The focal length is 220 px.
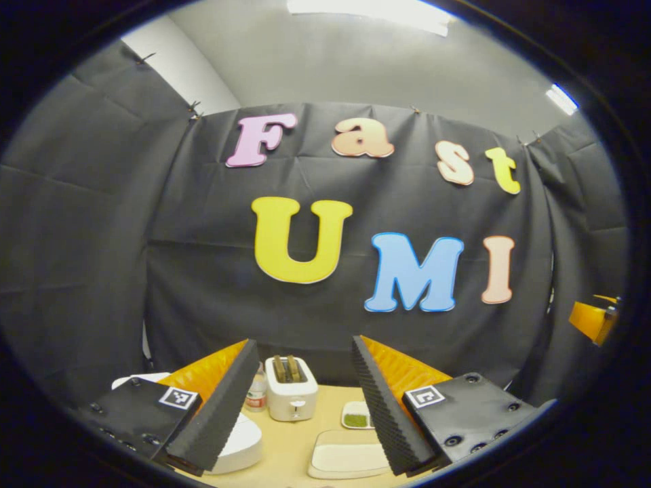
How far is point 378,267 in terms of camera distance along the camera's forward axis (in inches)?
27.26

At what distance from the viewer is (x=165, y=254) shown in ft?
2.258

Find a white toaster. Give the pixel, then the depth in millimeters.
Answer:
(291, 397), 445 millimeters

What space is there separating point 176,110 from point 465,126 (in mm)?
1477

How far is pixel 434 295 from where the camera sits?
673 millimetres

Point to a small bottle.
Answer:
(257,394)

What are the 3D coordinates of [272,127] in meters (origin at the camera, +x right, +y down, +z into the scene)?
(-0.207, -0.550, 0.757)

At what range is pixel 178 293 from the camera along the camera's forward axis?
675 millimetres

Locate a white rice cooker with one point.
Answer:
(243, 444)

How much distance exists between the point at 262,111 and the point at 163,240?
2.512ft

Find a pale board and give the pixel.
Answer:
(346,457)

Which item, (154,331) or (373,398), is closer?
(373,398)

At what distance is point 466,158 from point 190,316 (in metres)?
1.355

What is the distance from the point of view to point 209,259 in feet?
2.264

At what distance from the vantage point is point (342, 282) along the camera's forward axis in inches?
27.07

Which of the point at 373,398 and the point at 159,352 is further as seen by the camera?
the point at 159,352

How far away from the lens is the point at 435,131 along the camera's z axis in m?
0.741

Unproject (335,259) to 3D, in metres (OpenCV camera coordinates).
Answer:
(0.032, 0.058, 0.689)

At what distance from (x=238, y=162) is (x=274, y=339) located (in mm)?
763

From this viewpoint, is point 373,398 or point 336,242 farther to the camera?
point 336,242

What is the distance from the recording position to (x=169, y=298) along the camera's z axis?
672 mm
